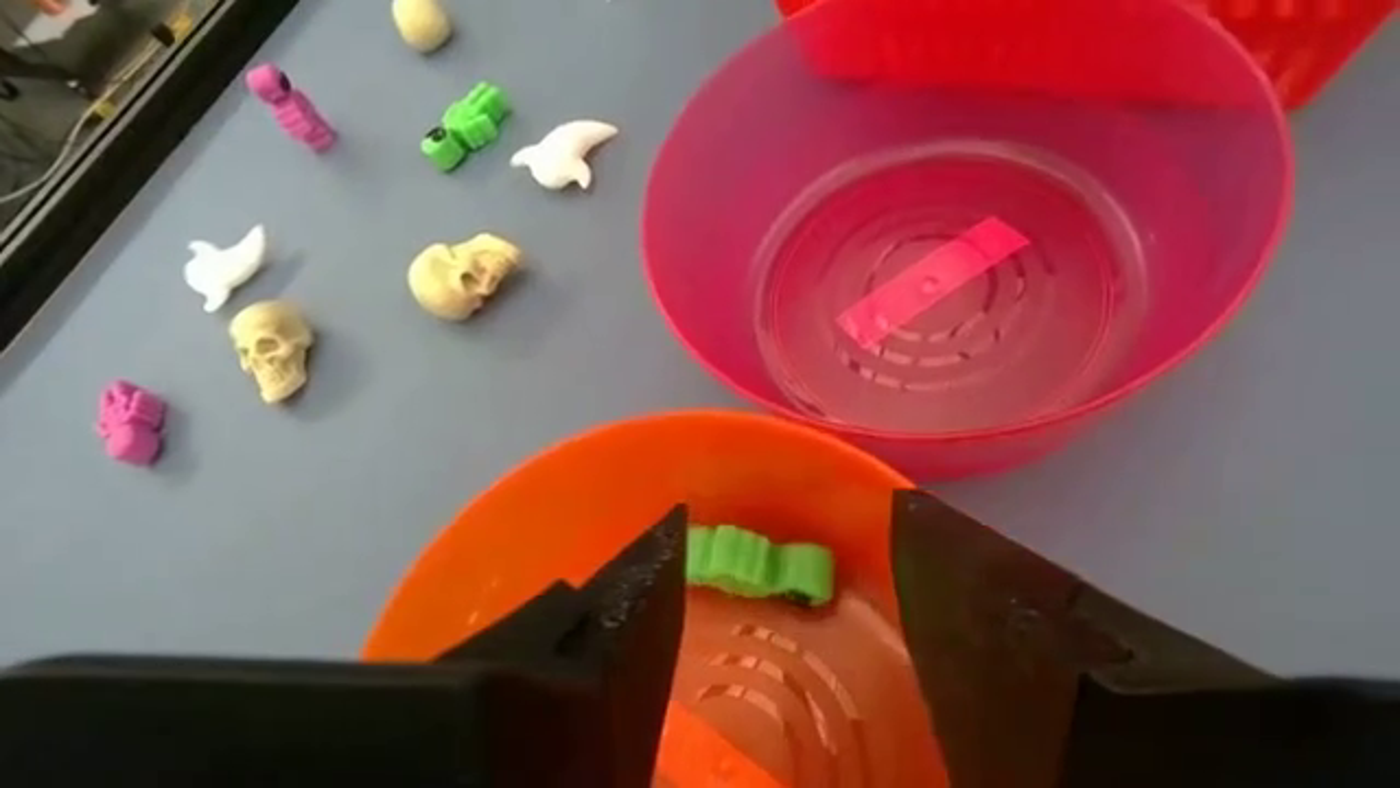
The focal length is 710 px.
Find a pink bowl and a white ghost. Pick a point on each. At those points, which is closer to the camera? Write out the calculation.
Pink bowl: pixel (1184, 285), depth ≈ 14.4 cm
White ghost: pixel (224, 265), depth ≈ 26.1 cm
Compare the depths: 14.4 < 26.1
Closer to the camera: pink bowl
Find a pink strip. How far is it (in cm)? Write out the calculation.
Location: (932, 279)
Edge pixels: (848, 334), (1012, 227)
Size in the image = sqrt((1012 - 848)^2 + (334 - 227)^2) = 196 px
True size ≈ 4.9 cm
Distance = focal length * true size / size in the image = 710 * 4.9 / 196 = 17.8 cm
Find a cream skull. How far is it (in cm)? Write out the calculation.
Location: (272, 346)
Edge pixels: (249, 305), (302, 388)
Size in the image = sqrt((302 - 249)^2 + (388 - 305)^2) = 98 px
True size ≈ 3.1 cm
Distance = focal length * true size / size in the image = 710 * 3.1 / 98 = 22.5 cm
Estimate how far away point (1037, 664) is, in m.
0.06
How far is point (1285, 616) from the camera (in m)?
0.13
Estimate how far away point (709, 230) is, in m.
0.17
